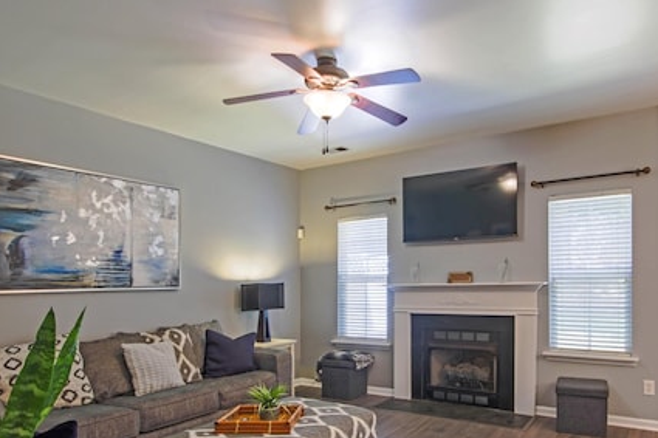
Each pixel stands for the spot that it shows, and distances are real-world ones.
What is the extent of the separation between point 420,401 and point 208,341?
2119 mm

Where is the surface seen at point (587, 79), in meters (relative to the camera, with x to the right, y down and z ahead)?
(1.77, -0.95, 3.21)

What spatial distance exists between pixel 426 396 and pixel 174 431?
2435 mm

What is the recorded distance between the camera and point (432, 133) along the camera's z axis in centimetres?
460

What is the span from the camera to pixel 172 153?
465cm

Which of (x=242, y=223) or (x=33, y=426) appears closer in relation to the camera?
(x=33, y=426)

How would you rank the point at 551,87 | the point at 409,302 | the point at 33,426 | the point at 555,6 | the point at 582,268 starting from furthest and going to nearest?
1. the point at 409,302
2. the point at 582,268
3. the point at 551,87
4. the point at 555,6
5. the point at 33,426

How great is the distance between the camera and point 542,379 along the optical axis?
4.06 metres

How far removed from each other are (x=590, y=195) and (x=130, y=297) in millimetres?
4013

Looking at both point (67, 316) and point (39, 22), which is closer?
point (39, 22)

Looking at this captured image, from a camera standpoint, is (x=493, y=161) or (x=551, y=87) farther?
(x=493, y=161)

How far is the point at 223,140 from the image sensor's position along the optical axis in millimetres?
4829

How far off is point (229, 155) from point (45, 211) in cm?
189

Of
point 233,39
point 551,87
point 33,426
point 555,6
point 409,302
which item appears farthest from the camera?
point 409,302

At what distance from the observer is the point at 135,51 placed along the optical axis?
3.01 metres

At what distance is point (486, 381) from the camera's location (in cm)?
434

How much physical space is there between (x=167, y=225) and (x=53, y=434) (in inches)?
123

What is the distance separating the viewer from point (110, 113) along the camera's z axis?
13.6 feet

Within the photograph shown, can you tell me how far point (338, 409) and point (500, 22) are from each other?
244 cm

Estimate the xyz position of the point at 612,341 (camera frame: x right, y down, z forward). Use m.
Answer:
(2.36, 1.02, 3.76)

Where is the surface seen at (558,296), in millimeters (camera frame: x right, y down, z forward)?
(2033, 686, 4068)

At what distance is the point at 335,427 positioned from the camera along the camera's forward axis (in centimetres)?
269

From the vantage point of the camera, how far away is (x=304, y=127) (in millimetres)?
3437
